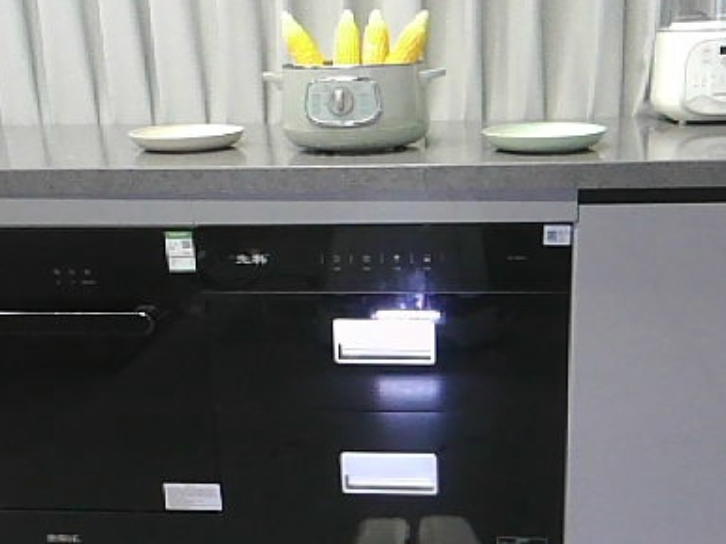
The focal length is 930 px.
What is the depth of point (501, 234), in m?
1.405
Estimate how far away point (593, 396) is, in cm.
148.3
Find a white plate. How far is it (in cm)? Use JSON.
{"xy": [542, 134], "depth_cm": 153.9}
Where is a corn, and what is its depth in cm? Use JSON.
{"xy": [409, 46], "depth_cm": 152.0}
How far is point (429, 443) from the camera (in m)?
1.544
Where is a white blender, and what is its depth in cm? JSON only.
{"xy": [710, 72], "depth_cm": 168.2}
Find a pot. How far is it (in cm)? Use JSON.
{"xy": [363, 106], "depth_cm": 143.9}
